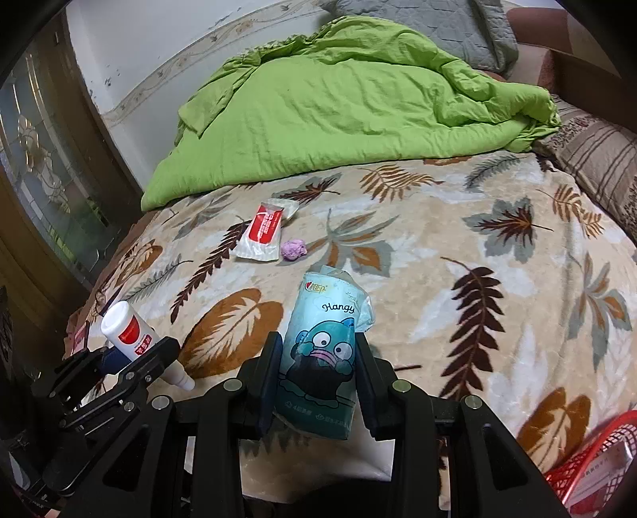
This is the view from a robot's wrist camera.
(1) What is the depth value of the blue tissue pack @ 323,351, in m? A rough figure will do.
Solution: 0.10m
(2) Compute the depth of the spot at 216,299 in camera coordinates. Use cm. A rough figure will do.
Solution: 32cm
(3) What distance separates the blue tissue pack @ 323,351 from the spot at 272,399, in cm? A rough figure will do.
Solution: 3cm
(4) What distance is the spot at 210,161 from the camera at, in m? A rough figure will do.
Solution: 0.57m
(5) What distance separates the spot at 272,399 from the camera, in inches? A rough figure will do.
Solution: 4in
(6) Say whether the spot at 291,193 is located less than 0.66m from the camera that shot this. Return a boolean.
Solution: True
